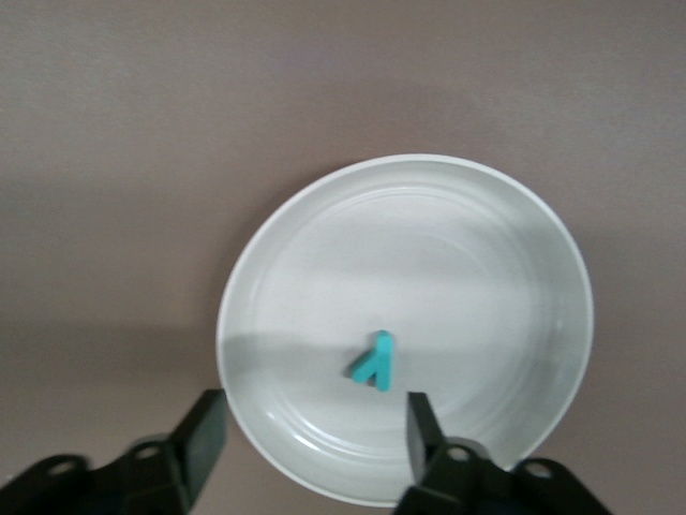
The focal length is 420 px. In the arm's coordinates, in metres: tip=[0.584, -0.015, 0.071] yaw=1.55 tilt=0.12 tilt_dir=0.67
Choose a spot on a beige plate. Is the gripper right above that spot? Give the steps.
Beige plate: at (535, 269)
Spot straight below the gripper: (315, 341)
Gap right in the picture ≈ 0.118 m
Gap up in the picture ≈ 0.039 m
Picture right, in the arm's axes = (cos(yaw), sin(yaw)) = (cos(1.55), sin(1.55)) = (0.021, 1.000)
Picture up, in the arm's axes = (-sin(yaw), cos(yaw)) = (-1.000, 0.021)
Move = gap right × picture right + gap up × picture up = 0.118 × (0.021, 1.000) + 0.039 × (-1.000, 0.021) = (-0.037, 0.119) m
New position = tip + move = (0.584, -0.015) + (-0.037, 0.119) = (0.547, 0.104) m
Distance to move = √((-0.037)² + 0.119²) = 0.125 m
Lined up (within 0.02 m)? 0.125 ≥ 0.02, so no
